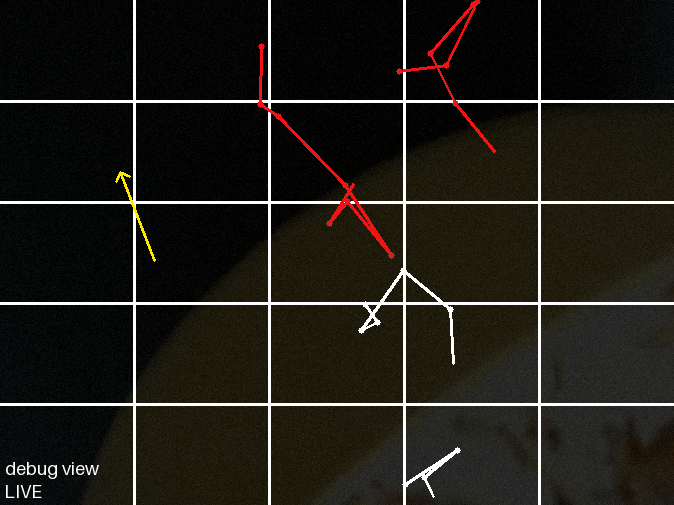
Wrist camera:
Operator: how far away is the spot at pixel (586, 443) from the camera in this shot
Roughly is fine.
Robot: Its depth is about 113mm.
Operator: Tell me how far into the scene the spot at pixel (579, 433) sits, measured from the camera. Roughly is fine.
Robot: Roughly 112mm from the viewpoint.
